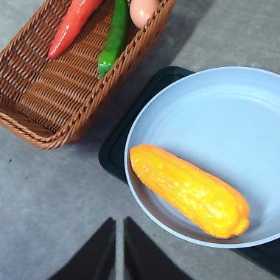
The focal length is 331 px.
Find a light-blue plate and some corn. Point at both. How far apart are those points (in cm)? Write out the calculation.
Light-blue plate: pixel (274, 112), depth ≈ 35.0 cm
Corn: pixel (191, 191), depth ≈ 29.8 cm
Difference across the image ≈ 12.5 cm
Depth difference = 35.0 - 29.8 = 5.2 cm
Total distance = √(difference across the image² + depth difference²) = √(12.5² + 5.2²) = 13.5 cm
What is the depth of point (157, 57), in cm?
45.4
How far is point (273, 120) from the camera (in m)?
0.348
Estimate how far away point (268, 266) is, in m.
0.290
